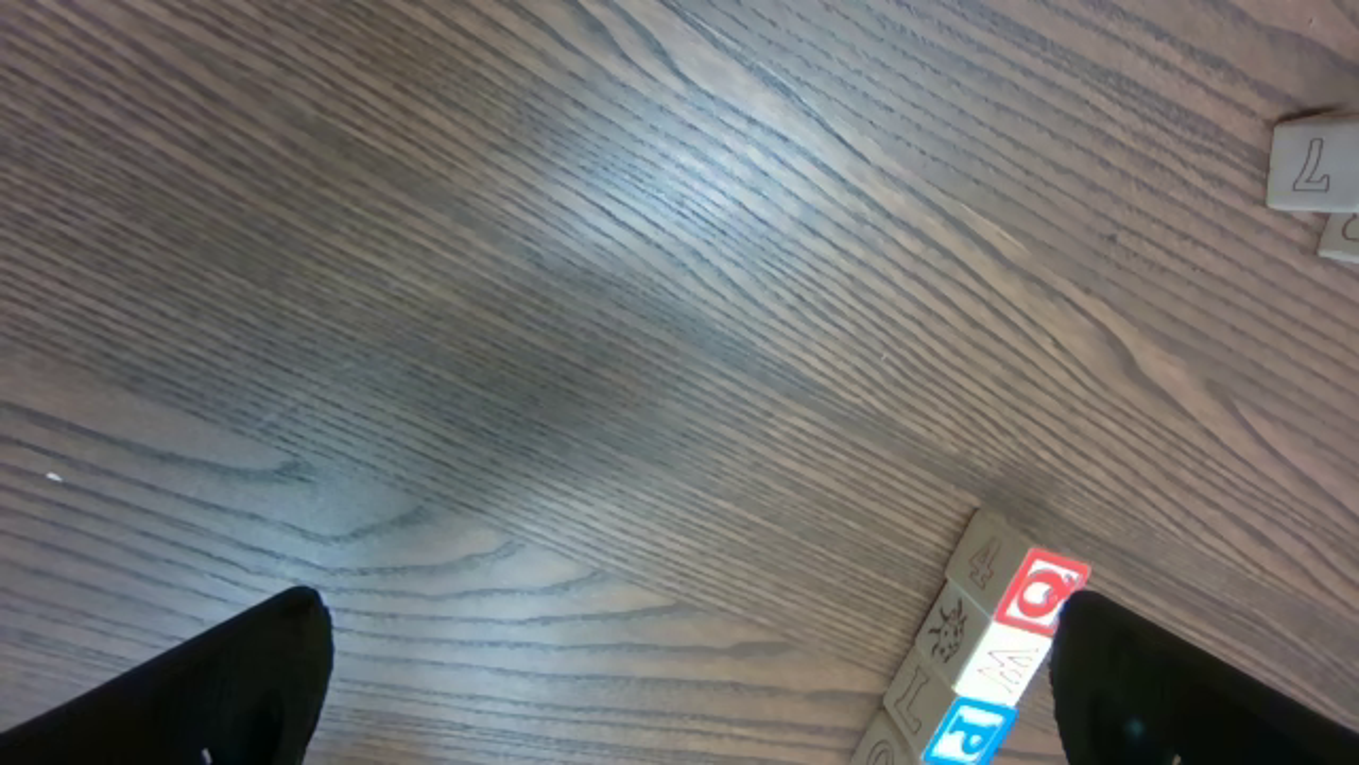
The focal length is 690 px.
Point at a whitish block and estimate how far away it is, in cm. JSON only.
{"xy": [1313, 156], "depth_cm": 22.9}
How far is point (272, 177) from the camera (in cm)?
18.0
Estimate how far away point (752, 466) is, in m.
0.235
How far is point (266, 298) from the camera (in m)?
0.188
